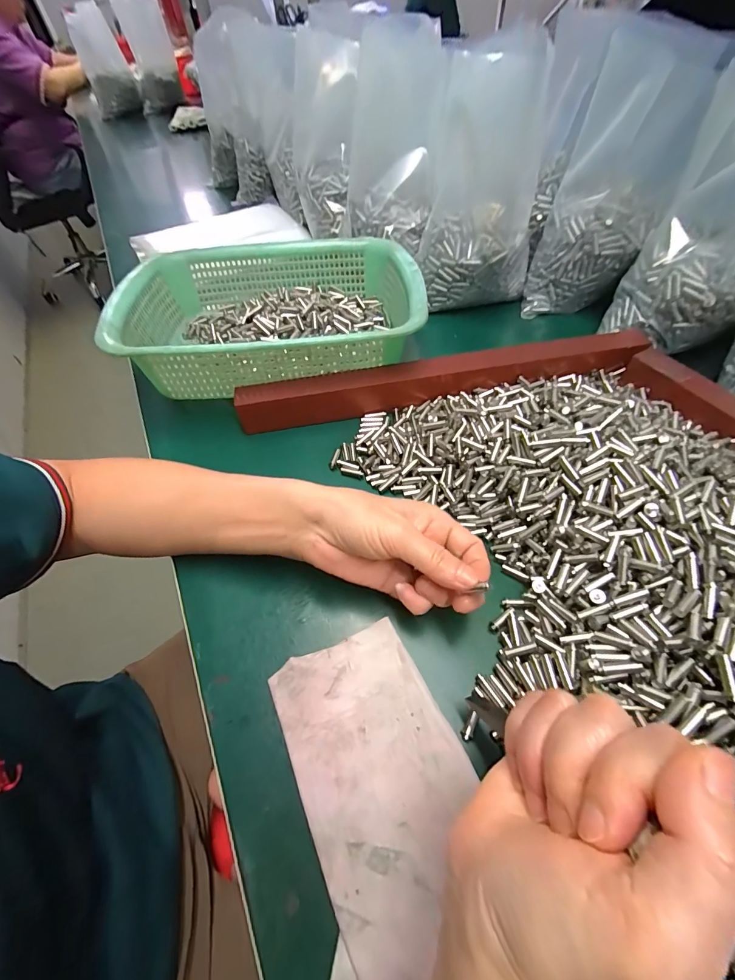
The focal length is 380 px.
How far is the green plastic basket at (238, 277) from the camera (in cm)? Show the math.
Edges: (95, 331), (427, 308)
True size ≈ 36.0 cm
Size in pixels = √((427 − 95)² + (331 − 308)²) = 333 px
Distance from the camera = focal length × true size ÷ size in pixels = 380 × 36.0 ÷ 333 = 41.1 cm
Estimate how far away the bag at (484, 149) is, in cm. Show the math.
Edges: (502, 30), (466, 307)
True size ≈ 31.1 cm
Size in pixels = √((502 − 466)² + (307 − 30)²) = 279 px
Distance from the camera = focal length × true size ÷ size in pixels = 380 × 31.1 ÷ 279 = 42.4 cm
